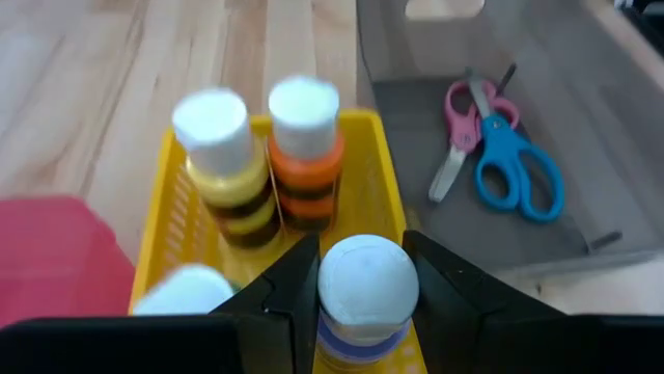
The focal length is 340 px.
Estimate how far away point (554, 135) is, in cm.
25.5
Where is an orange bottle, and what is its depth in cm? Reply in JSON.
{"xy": [305, 141], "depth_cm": 12.6}
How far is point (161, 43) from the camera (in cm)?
30.2
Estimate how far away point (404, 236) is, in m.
0.102
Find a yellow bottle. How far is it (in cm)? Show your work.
Pixel: (226, 162)
Endpoints: (192, 181), (266, 159)
Size in pixels = sqrt((266 - 192)**2 + (181 - 159)**2) = 77 px
Real size ~ 3.1 cm
Depth = focal length * real size / size in pixels = 340 * 3.1 / 77 = 13.7 cm
